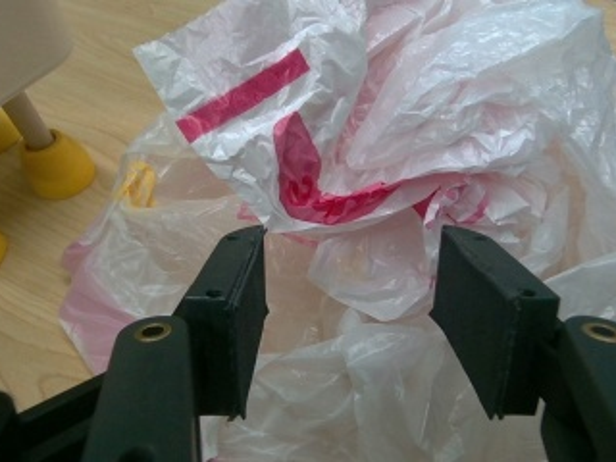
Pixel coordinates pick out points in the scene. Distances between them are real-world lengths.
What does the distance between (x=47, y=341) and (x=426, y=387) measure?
0.526 ft

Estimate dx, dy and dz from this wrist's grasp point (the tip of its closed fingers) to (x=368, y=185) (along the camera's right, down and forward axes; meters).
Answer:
(0.006, -0.019, 0.006)

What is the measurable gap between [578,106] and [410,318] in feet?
0.251

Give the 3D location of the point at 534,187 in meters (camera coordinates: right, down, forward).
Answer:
(0.070, -0.013, 0.128)

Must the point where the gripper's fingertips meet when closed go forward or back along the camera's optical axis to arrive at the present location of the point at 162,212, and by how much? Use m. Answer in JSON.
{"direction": "forward", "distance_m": 0.054}

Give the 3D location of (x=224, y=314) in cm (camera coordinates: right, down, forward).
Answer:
(-1.4, 1.4, 7.0)

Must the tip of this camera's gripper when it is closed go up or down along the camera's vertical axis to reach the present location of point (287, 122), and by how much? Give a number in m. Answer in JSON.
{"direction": "up", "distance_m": 0.033}

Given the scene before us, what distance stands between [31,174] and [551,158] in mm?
244

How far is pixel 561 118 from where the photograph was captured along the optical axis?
0.114 meters

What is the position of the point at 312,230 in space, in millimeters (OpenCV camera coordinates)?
(1, 0, 114)

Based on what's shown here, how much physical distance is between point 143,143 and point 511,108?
138 millimetres

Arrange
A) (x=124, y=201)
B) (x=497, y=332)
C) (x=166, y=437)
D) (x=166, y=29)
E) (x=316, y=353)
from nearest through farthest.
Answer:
1. (x=166, y=437)
2. (x=497, y=332)
3. (x=316, y=353)
4. (x=124, y=201)
5. (x=166, y=29)

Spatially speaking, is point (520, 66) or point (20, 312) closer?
point (520, 66)

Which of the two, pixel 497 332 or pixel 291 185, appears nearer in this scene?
pixel 497 332

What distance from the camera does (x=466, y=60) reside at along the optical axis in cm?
10.9

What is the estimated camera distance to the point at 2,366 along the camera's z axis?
17.5cm

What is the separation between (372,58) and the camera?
127 millimetres

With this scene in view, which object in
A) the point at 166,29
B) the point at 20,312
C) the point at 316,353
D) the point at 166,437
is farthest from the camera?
the point at 166,29

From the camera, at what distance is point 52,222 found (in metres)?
0.224

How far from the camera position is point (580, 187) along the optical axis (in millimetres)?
134

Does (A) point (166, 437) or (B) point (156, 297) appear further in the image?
(B) point (156, 297)

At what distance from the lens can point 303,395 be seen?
0.125 meters

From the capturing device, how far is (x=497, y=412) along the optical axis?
73mm

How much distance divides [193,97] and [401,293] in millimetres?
80

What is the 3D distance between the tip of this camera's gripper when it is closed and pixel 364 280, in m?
0.024

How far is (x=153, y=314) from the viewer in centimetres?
17.0
